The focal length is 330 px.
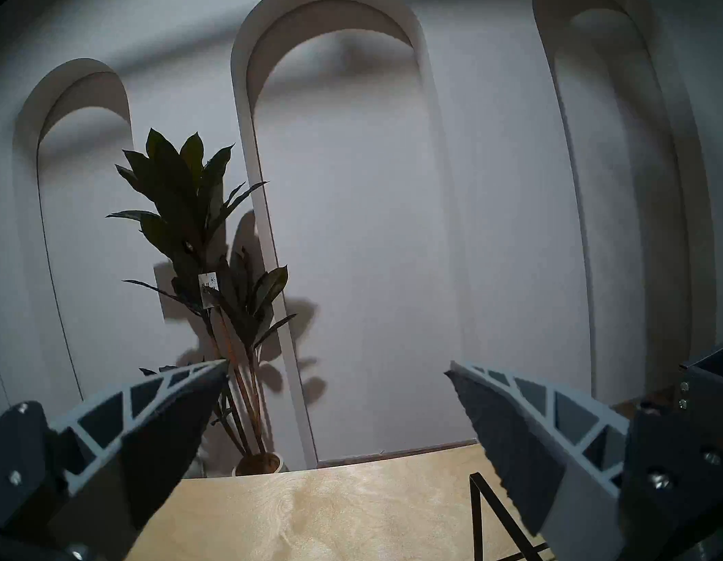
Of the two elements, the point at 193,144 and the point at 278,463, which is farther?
the point at 278,463

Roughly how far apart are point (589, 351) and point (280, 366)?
132.2cm

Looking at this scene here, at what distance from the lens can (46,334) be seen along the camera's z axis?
4.762 ft

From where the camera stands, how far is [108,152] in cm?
145.3

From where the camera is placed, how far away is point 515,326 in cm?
134.9

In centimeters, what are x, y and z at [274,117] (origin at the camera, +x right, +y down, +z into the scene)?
(-39.4, -74.5, 144.0)

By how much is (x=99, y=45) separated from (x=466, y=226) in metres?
1.873

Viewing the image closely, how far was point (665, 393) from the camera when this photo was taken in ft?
5.056

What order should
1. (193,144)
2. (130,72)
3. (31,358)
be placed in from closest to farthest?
(193,144), (130,72), (31,358)

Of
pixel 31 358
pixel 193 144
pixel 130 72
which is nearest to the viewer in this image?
pixel 193 144

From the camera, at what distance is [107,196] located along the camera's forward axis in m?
1.476

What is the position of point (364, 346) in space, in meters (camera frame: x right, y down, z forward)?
(0.017, 0.308, 1.559)

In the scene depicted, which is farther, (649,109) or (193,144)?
(649,109)

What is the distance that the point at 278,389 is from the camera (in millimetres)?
1401

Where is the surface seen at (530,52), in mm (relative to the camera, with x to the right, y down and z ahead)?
(703, -931, 1218)

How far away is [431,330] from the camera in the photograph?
60.50 inches

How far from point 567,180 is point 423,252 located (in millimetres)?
656

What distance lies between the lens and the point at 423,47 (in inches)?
49.86

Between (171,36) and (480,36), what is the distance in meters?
1.312

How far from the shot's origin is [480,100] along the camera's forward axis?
1.248 meters

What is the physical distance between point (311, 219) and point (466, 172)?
2.261 ft

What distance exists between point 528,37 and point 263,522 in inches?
68.68

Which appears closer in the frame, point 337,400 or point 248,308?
point 248,308
